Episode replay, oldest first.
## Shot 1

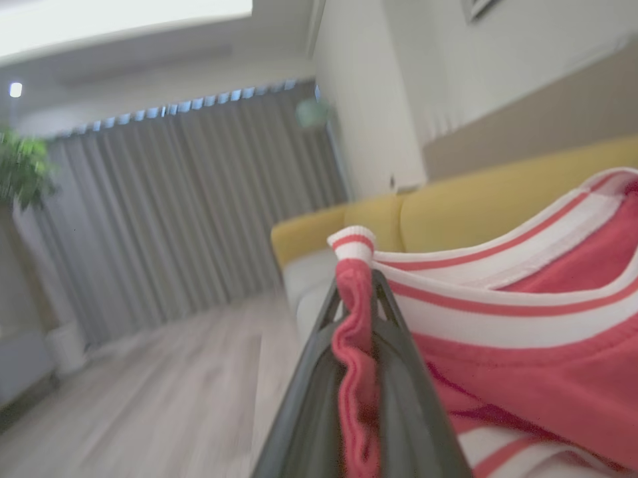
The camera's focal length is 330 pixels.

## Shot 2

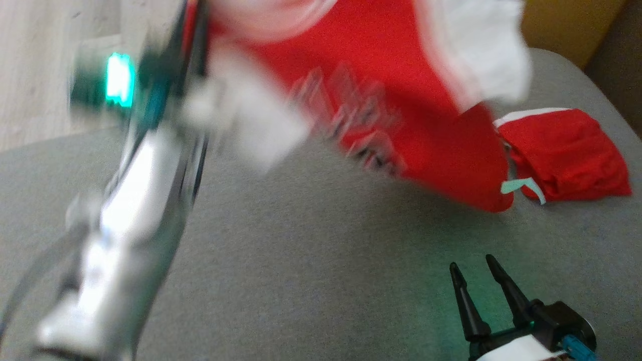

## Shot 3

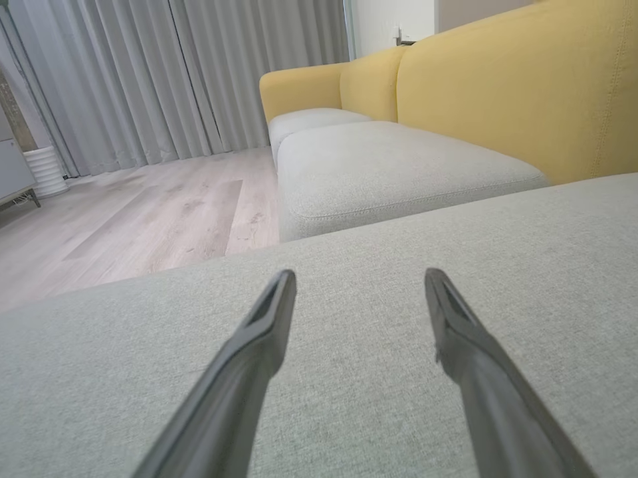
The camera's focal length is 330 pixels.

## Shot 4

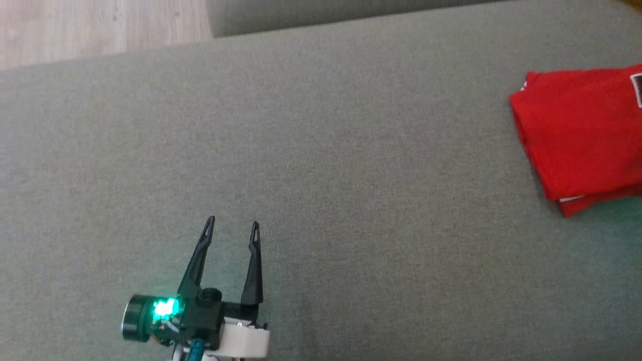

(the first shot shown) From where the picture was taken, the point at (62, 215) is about 10.9 feet away.
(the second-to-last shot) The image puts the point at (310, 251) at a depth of 1.2 feet.
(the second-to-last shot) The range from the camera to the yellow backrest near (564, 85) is 2.0 feet.
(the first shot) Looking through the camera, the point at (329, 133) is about 11.8 feet away.
